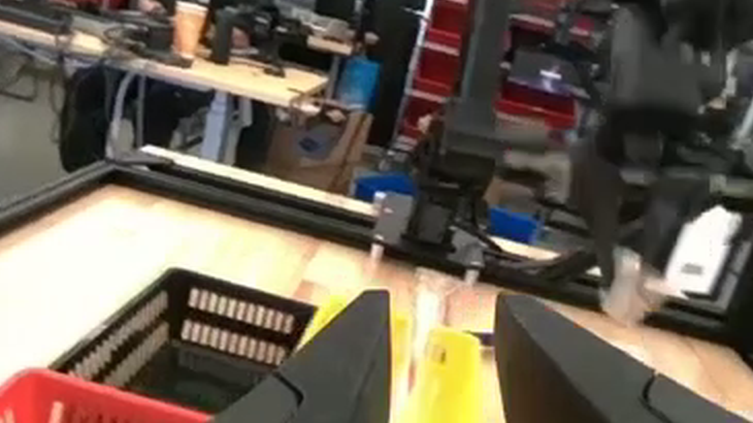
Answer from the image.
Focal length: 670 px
In the camera picture, the jaws need to travel toward the red basket at <52, 411> by going down.
Centering the tool tip on the red basket at <52, 411> calls for a sideways translation of 6.7 in left.
Only counting the approach direction, the red basket at <52, 411> is forward of the fingertip plane by 6.7 in.
